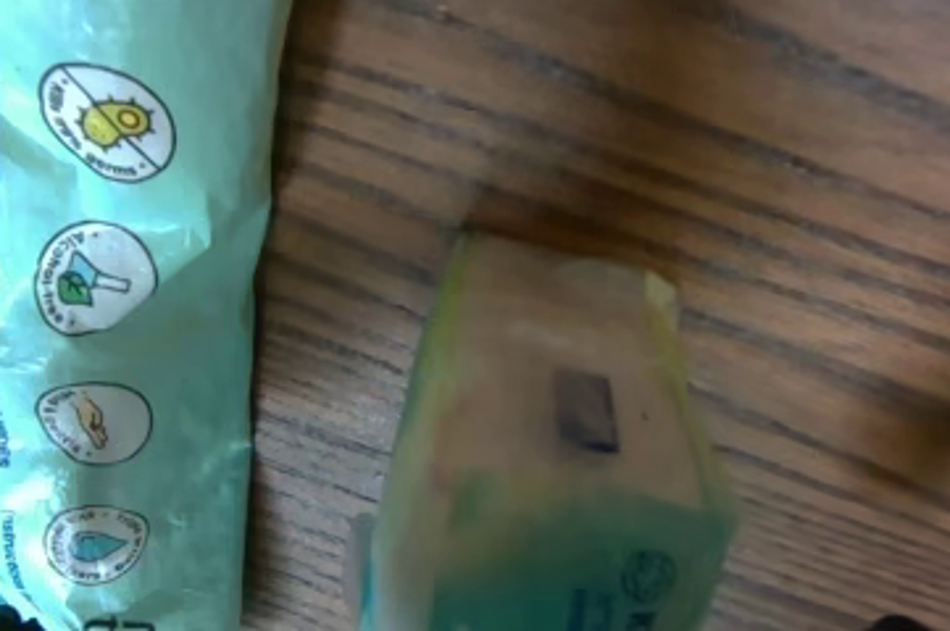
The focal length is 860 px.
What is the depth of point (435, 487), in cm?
6.2
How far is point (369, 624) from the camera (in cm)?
6.9
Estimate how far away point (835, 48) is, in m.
0.088
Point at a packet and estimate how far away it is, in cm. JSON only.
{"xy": [556, 519], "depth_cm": 6.0}
